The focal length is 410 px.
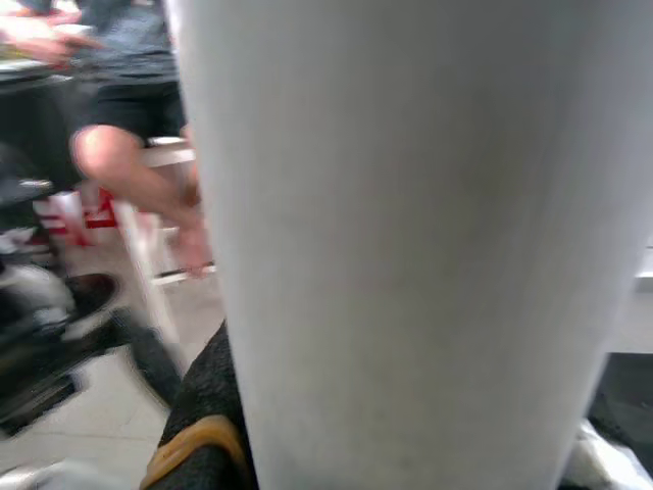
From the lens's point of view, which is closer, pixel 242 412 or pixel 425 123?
pixel 425 123

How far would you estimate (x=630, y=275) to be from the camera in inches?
2.19

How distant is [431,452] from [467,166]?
0.135 ft

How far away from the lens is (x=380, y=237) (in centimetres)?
4.6

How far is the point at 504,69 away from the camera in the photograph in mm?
40

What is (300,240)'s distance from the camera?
5.0 cm

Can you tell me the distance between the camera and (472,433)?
57 mm

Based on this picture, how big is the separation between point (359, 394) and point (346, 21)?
0.045 meters

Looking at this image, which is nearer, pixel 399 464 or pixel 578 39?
pixel 578 39

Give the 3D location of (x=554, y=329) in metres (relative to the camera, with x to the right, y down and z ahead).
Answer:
(0.029, 0.011, 0.051)

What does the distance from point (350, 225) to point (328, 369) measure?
0.069 feet

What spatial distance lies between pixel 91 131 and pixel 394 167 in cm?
104.9

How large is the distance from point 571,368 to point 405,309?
0.088 ft

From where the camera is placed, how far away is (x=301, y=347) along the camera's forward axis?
56 mm

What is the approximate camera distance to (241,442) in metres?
0.064

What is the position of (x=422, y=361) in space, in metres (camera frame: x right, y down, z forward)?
(0.012, 0.015, 0.052)

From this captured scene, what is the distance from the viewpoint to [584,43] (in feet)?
0.131

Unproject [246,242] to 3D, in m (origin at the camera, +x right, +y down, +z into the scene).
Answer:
(-0.011, 0.000, 0.055)

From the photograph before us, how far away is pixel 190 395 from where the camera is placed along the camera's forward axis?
0.214 ft

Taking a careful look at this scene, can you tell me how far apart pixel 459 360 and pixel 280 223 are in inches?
1.11

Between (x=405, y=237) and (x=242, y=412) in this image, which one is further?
(x=242, y=412)
